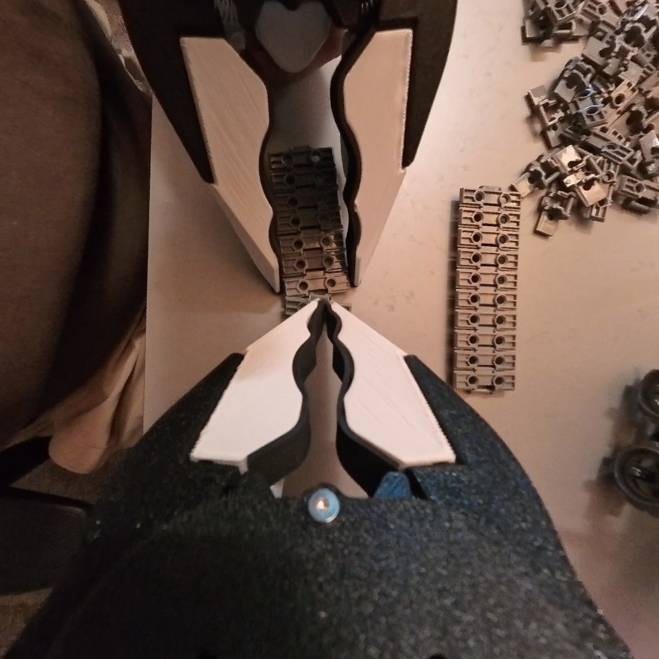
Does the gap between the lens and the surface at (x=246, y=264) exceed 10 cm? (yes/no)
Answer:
Yes.
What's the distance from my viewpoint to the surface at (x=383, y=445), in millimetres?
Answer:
Roughly 67 mm.
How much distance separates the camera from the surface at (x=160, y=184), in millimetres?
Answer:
Roughly 160 mm.
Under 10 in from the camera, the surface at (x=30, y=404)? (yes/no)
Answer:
Yes.
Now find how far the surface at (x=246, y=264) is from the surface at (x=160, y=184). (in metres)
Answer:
Roughly 0.067 m.
